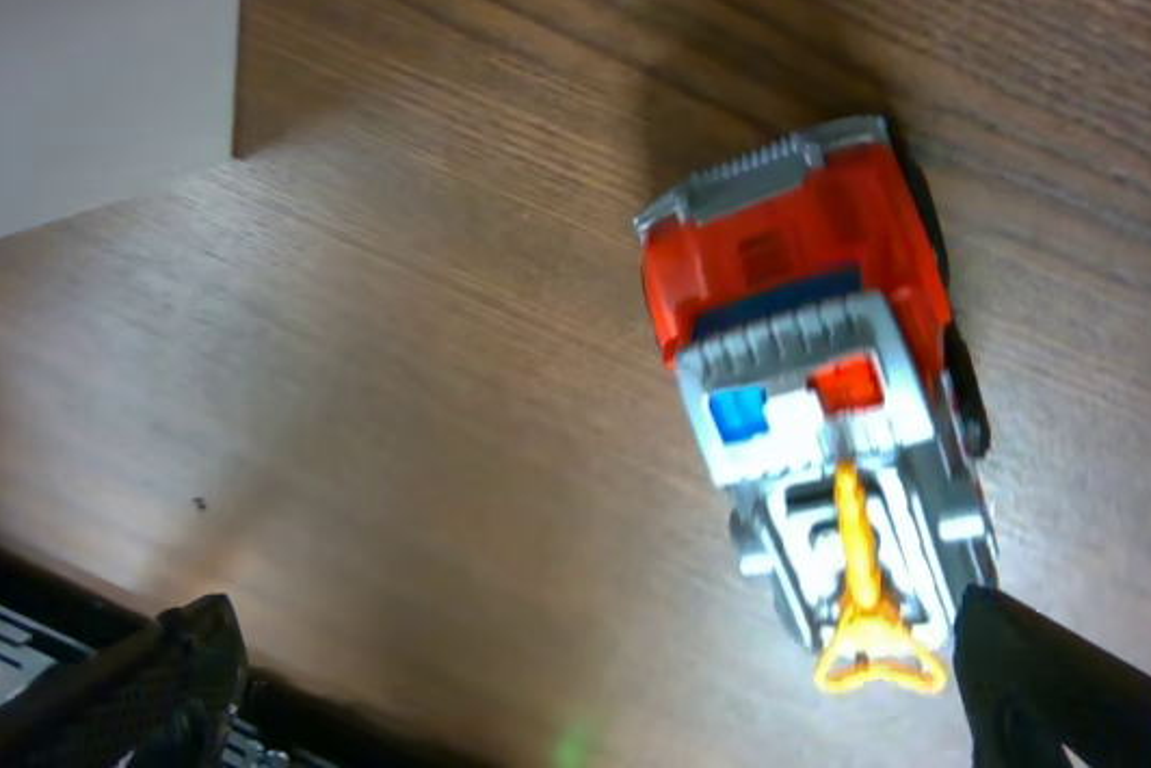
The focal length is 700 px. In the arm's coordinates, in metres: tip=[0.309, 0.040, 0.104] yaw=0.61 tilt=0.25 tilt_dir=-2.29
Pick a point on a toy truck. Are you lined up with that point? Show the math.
Toy truck: pixel (795, 252)
Where the gripper would land: (683, 311)
Error right in the image ≈ 0.024 m
Error up in the image ≈ 0.034 m
Image right, in the arm's axes = (cos(yaw), sin(yaw)) = (cos(0.61), sin(0.61)) = (0.820, 0.573)
Image up, in the arm's axes = (-sin(yaw), cos(yaw)) = (-0.573, 0.820)
Move = error right × image right + error up × image up = 0.024 × (0.820, 0.573) + 0.034 × (-0.573, 0.820) = (0.000, 0.042) m
New position = tip + move = (0.309, 0.040) + (0.000, 0.042) = (0.309, 0.082) m
Length of the move = √(0.000² + 0.042²) = 0.042 m
Lined up (within 0.02 m)? 0.042 ≥ 0.02, so no
